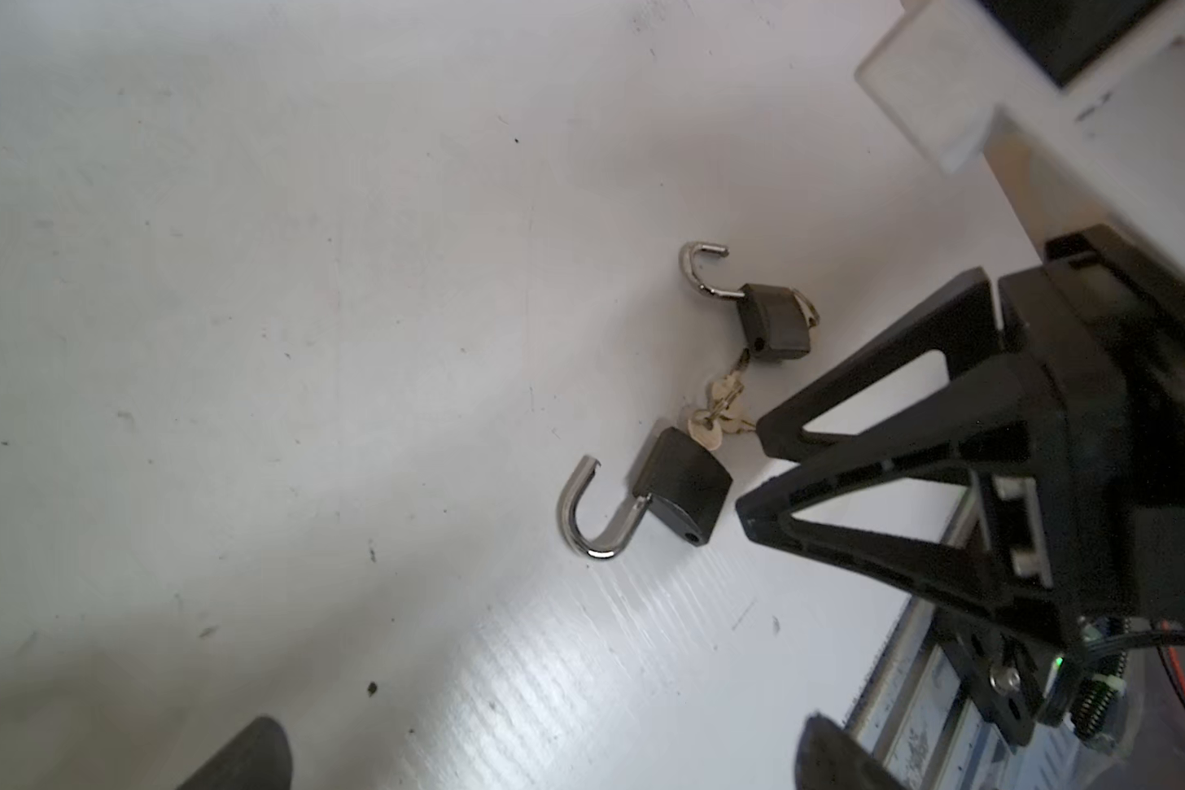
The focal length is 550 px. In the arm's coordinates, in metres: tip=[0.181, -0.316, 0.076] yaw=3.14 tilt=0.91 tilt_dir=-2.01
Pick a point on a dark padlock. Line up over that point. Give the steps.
Dark padlock: at (686, 482)
Going straight down, the gripper lands at: (428, 713)
Error right in the image: about 0.086 m
Error up in the image: about 0.067 m
Image right, in the arm's axes = (cos(yaw), sin(yaw)) = (cos(3.14), sin(3.14)) = (-1.000, 0.002)
Image up, in the arm's axes = (-sin(yaw), cos(yaw)) = (-0.002, -1.000)
Move = error right * image right + error up * image up = 0.086 * (-1.000, 0.002) + 0.067 * (-0.002, -1.000) = (-0.086, -0.067) m
New position = tip + move = (0.181, -0.316) + (-0.086, -0.067) = (0.095, -0.383) m
Distance to move = sqrt((-0.086)^2 + (-0.067)^2) = 0.109 m
Lined up already (within 0.02 m)? 0.109 >= 0.02, so no
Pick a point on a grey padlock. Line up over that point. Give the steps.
Grey padlock: at (778, 315)
Going straight down, the gripper lands at: (428, 713)
Error right in the image: about 0.143 m
Error up in the image: about 0.143 m
Image right, in the arm's axes = (cos(yaw), sin(yaw)) = (cos(3.14), sin(3.14)) = (-1.000, 0.002)
Image up, in the arm's axes = (-sin(yaw), cos(yaw)) = (-0.002, -1.000)
Move = error right * image right + error up * image up = 0.143 * (-1.000, 0.002) + 0.143 * (-0.002, -1.000) = (-0.143, -0.143) m
New position = tip + move = (0.181, -0.316) + (-0.143, -0.143) = (0.038, -0.459) m
Distance to move = sqrt((-0.143)^2 + (-0.143)^2) = 0.202 m
Lined up already (within 0.02 m)? 0.202 >= 0.02, so no
